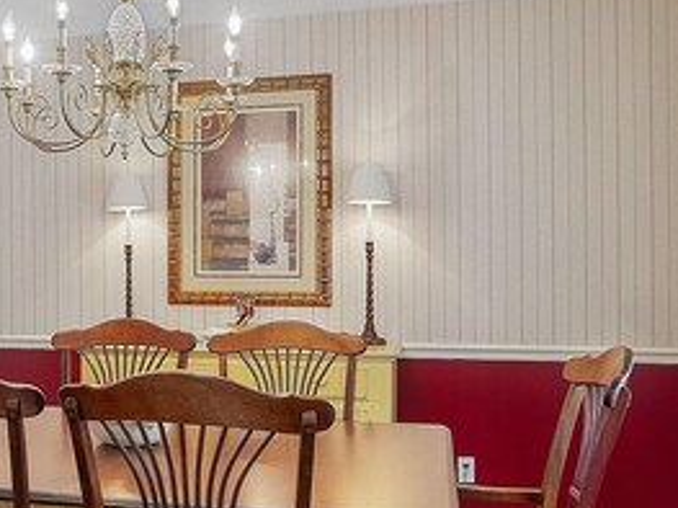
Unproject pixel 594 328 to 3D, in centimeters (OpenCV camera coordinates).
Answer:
(107, 33, 416)

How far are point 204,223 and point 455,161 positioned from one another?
3.86ft

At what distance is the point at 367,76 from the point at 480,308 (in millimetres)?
1172

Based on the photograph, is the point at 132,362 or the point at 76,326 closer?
the point at 132,362

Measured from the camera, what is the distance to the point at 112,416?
1.65m

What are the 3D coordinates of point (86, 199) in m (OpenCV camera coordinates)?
(-1.28, -0.28, 4.40)

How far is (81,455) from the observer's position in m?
1.69

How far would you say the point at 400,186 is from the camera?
13.9ft

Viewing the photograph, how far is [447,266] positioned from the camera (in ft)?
13.9

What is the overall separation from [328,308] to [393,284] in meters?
0.31

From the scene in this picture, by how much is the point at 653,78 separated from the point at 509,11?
66 cm

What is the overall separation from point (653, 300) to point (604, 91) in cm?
91

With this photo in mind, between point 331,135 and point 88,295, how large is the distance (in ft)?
4.70

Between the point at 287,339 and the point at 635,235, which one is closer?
the point at 287,339

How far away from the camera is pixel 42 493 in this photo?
1849 millimetres

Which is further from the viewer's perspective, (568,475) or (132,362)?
(568,475)

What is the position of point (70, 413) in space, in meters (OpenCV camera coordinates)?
(-0.52, 0.31, 1.68)

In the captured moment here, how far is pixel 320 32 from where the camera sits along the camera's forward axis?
14.0 feet

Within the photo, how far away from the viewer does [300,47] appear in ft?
14.0

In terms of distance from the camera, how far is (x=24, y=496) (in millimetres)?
1747

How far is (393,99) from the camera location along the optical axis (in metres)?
4.24
